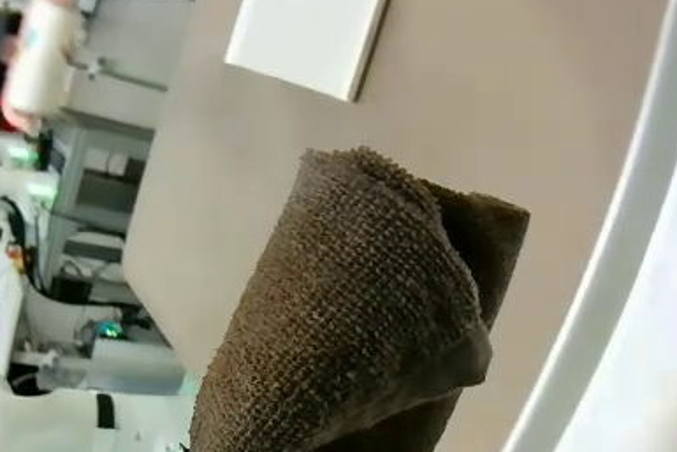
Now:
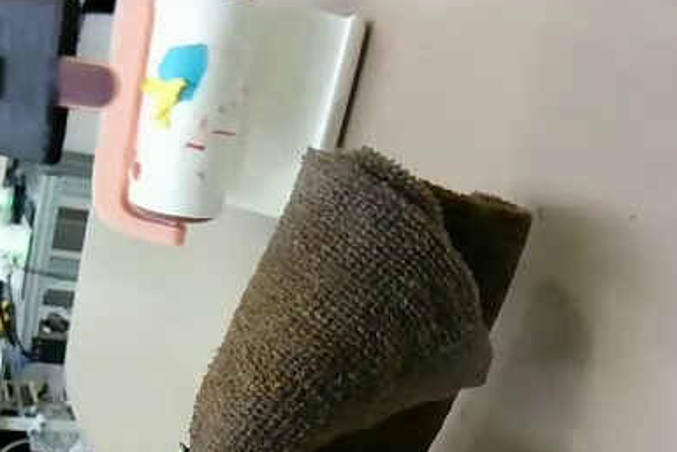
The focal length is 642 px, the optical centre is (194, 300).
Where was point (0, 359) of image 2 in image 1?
[20, 296]
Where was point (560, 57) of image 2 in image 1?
[490, 5]
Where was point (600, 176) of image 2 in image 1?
[505, 57]
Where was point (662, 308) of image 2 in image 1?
[532, 109]
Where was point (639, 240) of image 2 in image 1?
[522, 82]
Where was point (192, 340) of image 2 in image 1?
[258, 194]
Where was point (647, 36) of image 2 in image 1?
out of view
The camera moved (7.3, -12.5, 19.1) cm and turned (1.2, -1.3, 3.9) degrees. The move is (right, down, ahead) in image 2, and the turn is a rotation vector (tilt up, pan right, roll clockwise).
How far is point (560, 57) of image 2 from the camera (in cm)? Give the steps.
Same point in image 1: (490, 5)
Lens distortion: too large to triangulate
Depth by eye ≈ 18.2 cm
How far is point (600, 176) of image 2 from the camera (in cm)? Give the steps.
Same point in image 1: (505, 57)
Lens distortion: too large to triangulate
Depth by eye ≈ 16.8 cm
